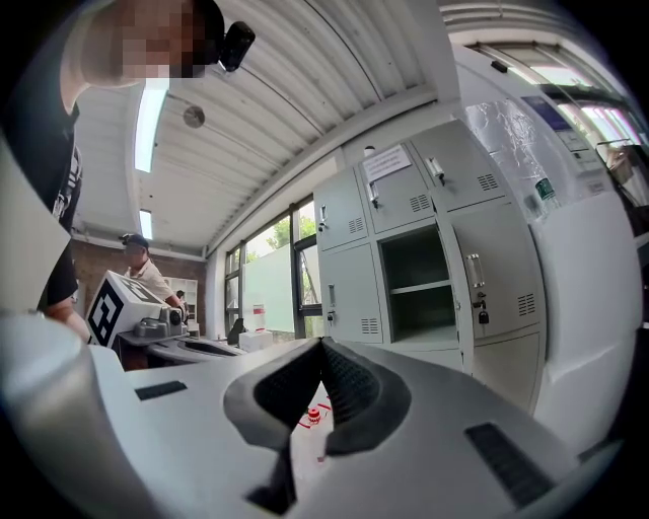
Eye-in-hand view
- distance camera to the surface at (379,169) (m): 0.661
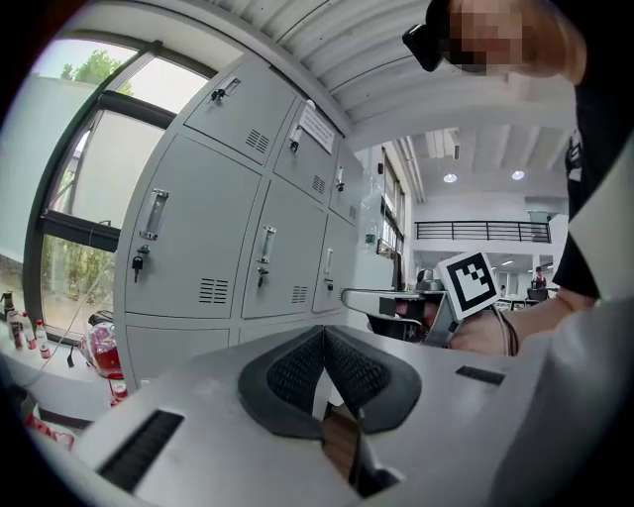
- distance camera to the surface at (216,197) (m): 0.315
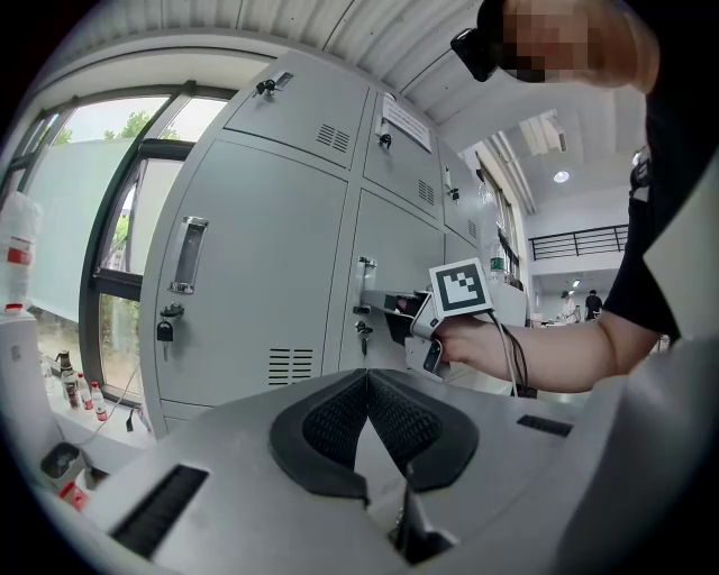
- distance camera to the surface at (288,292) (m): 0.243
